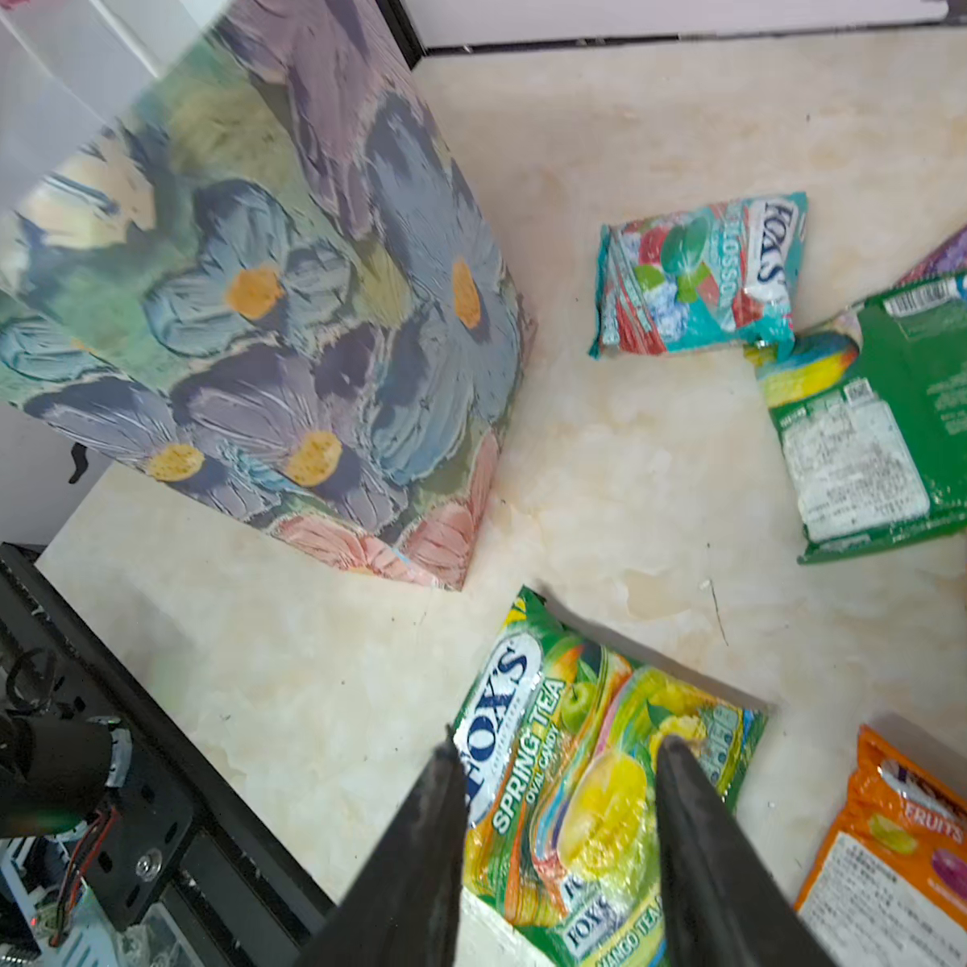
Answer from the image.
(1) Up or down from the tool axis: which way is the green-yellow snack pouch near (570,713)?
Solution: Go down.
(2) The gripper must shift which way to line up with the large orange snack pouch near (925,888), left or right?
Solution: Confirmed: right.
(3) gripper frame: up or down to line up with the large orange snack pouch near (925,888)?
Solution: Move down.
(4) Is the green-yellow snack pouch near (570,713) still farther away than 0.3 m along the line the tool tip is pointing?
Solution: No.
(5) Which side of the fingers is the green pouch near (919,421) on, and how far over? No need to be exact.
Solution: Looks like 0.18 m to the right.
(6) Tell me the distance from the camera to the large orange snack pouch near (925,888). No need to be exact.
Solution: That's 0.20 m.
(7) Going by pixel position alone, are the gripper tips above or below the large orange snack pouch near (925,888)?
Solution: In the picture, the gripper tips are above the large orange snack pouch near (925,888).
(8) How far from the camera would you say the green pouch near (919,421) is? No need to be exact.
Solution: 0.27 m from the camera.
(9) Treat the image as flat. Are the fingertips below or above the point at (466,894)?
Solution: In the image, the fingertips are above the point at (466,894).
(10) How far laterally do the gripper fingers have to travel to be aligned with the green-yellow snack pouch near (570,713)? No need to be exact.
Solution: Something like 0.01 m to the right.
